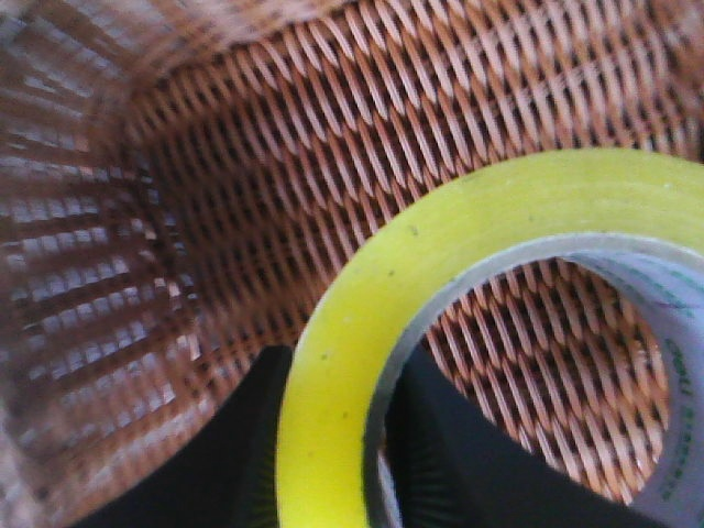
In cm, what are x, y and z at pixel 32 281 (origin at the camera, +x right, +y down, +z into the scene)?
(-9.6, 1.2, 16.3)

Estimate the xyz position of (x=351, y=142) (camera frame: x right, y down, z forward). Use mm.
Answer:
(0, -34, 188)

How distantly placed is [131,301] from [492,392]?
12.8 centimetres

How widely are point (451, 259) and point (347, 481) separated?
0.127 feet

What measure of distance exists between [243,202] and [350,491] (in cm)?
12.6

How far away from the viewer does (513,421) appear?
7.35 inches

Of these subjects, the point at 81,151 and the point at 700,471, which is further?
the point at 81,151

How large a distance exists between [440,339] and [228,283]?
0.256 ft

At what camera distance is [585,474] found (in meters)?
0.18

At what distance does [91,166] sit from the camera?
19.1cm

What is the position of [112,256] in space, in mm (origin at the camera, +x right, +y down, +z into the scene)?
(-82, 6, 186)

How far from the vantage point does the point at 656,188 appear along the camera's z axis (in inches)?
3.46

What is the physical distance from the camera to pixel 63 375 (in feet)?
0.53

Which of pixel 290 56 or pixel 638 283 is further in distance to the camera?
pixel 290 56

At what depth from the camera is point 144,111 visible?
0.643ft

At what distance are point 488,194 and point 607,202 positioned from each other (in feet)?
0.06

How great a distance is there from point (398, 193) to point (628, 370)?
97 millimetres

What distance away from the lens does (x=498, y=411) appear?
0.19m

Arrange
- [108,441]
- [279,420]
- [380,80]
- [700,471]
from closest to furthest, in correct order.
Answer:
[279,420], [700,471], [108,441], [380,80]

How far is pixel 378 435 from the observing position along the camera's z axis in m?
0.09

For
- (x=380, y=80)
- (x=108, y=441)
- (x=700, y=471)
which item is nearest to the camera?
(x=700, y=471)

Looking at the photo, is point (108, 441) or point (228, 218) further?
point (228, 218)

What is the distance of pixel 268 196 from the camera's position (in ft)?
0.63
